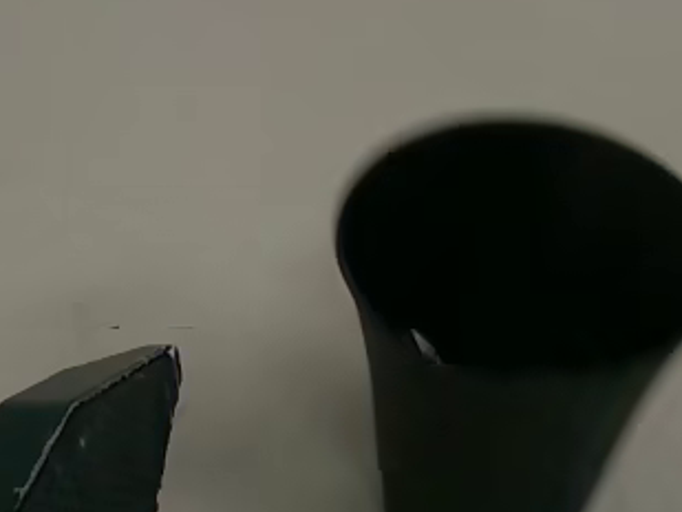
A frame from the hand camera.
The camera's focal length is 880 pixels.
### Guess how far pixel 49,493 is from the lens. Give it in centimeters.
Approximately 7.0 centimeters.

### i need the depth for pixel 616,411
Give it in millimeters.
Approximately 187 millimeters.

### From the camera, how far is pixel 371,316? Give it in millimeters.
Approximately 185 millimeters.

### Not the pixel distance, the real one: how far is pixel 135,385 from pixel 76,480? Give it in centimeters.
Approximately 1.7 centimeters.

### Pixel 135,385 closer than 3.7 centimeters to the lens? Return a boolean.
False

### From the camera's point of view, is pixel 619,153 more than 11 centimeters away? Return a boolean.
True

